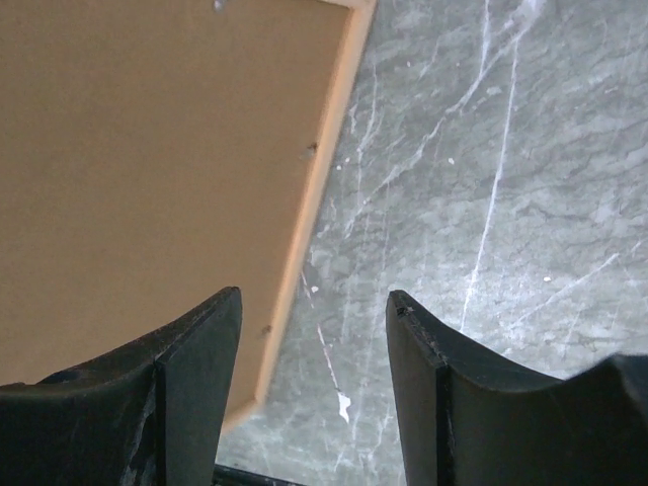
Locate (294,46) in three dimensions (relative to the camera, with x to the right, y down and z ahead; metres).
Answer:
(-0.020, -0.134, 0.298)

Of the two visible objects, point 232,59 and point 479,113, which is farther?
point 479,113

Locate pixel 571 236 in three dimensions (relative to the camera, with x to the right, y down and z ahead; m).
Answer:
(0.168, -0.004, 0.293)

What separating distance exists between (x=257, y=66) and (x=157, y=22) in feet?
0.235

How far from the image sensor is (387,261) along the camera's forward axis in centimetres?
37.2

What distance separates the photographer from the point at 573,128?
271 millimetres

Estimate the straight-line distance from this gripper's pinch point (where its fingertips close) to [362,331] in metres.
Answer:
0.271

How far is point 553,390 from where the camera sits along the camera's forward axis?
0.040 meters

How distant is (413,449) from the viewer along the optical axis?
10.1cm

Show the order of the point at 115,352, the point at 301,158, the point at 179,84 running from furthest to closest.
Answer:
the point at 301,158 > the point at 179,84 > the point at 115,352

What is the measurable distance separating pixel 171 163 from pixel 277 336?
0.244 meters

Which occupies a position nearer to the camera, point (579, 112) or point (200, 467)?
point (200, 467)

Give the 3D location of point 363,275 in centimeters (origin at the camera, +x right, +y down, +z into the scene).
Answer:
(3.5, 2.9, 38.9)

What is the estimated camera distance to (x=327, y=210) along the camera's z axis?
38.5 centimetres

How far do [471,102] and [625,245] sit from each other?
5.38 inches

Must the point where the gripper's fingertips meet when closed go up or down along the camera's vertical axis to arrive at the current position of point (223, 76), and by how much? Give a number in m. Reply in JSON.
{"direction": "up", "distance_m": 0.121}

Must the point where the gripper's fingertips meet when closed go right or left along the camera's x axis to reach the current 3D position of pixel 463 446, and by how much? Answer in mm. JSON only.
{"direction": "right", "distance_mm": 24}

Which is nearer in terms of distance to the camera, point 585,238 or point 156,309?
point 585,238

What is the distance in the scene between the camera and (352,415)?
17.83 inches

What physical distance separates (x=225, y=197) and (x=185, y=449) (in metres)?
0.240

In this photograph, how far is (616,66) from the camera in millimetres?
251

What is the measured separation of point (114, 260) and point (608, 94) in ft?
1.038

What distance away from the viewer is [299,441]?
20.08 inches

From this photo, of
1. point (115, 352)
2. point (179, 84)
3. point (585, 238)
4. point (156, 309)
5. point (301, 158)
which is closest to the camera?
point (115, 352)

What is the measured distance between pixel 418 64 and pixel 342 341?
10.07 inches

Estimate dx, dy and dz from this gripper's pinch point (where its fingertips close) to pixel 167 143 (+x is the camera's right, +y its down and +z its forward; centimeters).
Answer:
(-9.0, -7.8, 11.4)

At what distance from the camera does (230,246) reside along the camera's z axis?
34.5 centimetres
